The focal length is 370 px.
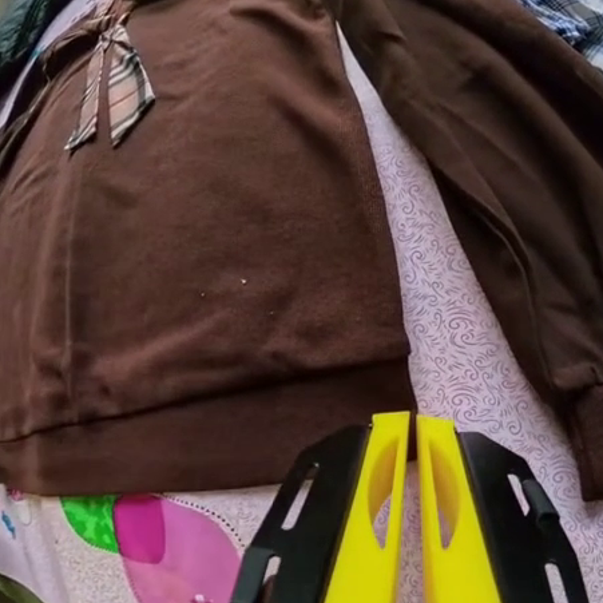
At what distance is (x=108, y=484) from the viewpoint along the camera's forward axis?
0.288 meters

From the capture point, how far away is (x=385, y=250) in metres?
0.222

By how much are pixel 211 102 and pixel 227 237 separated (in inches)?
5.34

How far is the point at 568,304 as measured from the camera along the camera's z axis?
0.557 feet

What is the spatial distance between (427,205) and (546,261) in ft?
0.257

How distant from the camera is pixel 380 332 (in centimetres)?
20.9

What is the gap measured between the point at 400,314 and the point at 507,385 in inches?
2.87

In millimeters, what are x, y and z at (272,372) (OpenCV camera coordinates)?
(-19, 43, 233)

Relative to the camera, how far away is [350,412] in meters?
0.209

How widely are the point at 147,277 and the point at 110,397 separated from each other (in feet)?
0.336

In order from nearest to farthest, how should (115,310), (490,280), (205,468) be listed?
(490,280) → (205,468) → (115,310)

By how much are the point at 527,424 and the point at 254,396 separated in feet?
0.553

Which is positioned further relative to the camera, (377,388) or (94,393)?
(94,393)

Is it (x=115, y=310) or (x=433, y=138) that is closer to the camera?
(x=433, y=138)

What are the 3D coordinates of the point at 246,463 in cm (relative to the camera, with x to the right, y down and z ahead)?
(-4.0, 10.2, 23.1)

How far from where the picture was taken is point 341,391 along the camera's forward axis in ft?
0.706

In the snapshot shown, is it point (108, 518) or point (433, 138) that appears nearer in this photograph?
point (433, 138)

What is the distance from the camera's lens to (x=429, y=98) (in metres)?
0.227

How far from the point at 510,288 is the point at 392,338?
70mm

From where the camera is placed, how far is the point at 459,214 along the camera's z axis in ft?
0.677

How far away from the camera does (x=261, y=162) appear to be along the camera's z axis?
27.3 cm

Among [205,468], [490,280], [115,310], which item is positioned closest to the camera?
[490,280]

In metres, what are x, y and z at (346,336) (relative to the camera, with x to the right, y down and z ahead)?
(0.026, 0.020, 0.217)
